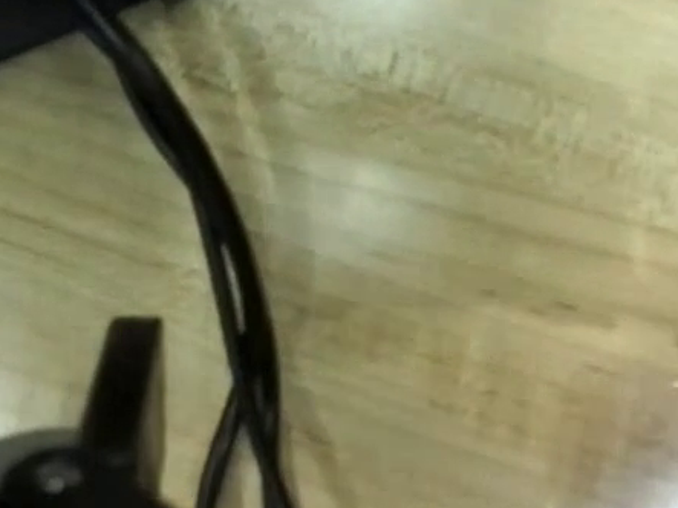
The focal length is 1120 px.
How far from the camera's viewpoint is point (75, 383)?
0.195 meters

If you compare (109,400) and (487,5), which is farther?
(487,5)

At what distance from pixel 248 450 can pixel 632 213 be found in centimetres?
7.6

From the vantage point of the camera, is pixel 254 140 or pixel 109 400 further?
pixel 254 140

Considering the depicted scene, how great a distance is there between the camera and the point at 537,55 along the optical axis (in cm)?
18.6

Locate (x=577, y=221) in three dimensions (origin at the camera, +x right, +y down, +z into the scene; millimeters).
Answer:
(39, -5, 187)

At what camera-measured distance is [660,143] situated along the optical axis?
7.33 inches

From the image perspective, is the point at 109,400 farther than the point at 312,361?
No

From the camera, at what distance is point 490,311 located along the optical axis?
18.9cm

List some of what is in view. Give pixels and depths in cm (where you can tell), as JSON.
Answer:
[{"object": "dark cable", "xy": [193, 155]}, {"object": "table", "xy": [588, 195], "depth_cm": 18.7}]

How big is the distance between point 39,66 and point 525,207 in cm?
8.5

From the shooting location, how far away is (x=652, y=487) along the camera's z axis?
0.193 metres

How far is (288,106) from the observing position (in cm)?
18.6

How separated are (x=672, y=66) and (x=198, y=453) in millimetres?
102

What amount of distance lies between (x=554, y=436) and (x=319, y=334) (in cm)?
4.3

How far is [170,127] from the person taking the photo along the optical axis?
0.183m

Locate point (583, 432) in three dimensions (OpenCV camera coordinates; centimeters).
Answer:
(4.1, 3.0, 19.2)

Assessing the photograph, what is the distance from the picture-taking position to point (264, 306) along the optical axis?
0.189 metres
